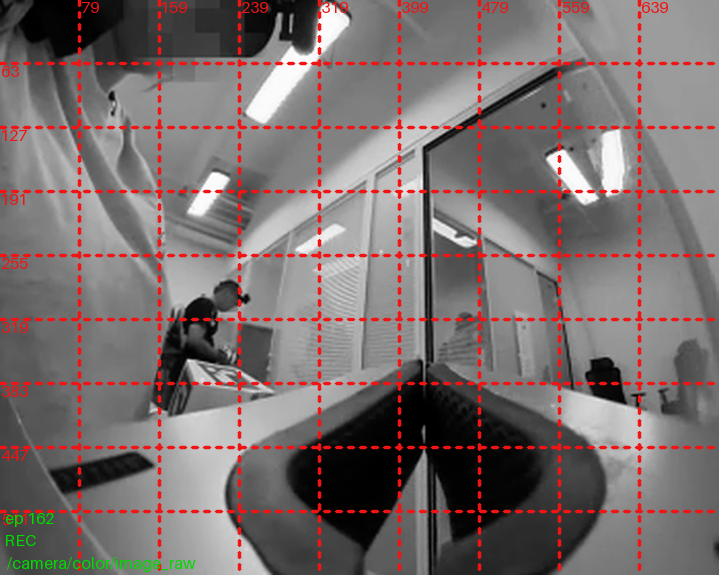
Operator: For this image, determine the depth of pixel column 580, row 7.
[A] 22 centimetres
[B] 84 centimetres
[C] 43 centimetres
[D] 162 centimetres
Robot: B
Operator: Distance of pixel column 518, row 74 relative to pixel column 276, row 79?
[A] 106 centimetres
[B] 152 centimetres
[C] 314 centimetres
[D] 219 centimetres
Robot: B
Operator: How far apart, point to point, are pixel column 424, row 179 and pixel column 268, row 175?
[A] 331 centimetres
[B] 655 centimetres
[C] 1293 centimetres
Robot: A
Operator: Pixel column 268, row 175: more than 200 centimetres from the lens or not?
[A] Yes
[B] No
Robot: A
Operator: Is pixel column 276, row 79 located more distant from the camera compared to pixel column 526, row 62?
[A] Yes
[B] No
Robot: A
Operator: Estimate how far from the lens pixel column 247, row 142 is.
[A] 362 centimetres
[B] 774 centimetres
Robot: A
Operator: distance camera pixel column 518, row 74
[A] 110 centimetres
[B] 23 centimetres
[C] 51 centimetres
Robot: A
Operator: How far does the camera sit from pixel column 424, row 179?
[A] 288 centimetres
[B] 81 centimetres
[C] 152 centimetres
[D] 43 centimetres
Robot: C
